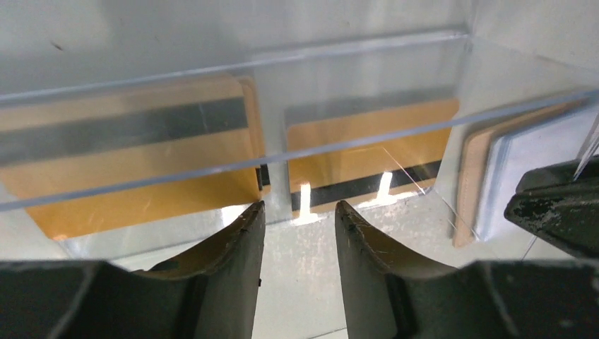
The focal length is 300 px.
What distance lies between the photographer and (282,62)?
116 mm

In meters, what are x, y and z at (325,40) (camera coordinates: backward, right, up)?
(-0.115, 0.009, 0.049)

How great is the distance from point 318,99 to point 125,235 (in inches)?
4.43

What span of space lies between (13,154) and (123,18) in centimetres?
6.3

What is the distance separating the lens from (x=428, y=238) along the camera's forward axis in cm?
21.8

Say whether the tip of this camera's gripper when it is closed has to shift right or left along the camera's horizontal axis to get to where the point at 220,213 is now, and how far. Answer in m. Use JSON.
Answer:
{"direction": "left", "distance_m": 0.039}

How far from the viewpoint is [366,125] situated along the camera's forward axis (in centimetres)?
14.3

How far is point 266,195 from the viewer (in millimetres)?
153

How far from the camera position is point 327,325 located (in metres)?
0.259

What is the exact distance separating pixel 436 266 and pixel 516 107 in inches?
5.36

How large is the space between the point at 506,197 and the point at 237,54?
0.185 metres

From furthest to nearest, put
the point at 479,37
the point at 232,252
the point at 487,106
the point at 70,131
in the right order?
the point at 487,106
the point at 479,37
the point at 70,131
the point at 232,252

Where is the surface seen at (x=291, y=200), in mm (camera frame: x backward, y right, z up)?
(-160, -5, -16)

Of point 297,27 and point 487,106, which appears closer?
point 297,27

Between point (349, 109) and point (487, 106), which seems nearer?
point (349, 109)

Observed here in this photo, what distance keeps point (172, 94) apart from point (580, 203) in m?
0.141

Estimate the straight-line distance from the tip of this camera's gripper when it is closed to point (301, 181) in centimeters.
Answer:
1.4

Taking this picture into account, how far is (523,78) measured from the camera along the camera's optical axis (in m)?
0.152

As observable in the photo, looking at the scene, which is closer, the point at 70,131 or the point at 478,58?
the point at 70,131

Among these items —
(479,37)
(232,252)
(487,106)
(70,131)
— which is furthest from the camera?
(487,106)

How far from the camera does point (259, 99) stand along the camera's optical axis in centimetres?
12.2

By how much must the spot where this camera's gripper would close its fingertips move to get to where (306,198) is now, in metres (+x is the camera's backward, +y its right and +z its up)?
(-0.013, 0.004, 0.004)

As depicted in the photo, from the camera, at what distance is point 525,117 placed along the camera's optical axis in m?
0.168

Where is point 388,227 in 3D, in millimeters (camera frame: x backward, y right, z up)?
(-198, 57, -38)

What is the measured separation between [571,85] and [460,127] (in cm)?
6.6

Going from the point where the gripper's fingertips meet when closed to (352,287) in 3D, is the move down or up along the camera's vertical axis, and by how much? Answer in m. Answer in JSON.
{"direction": "down", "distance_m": 0.017}

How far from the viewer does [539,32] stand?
0.455ft
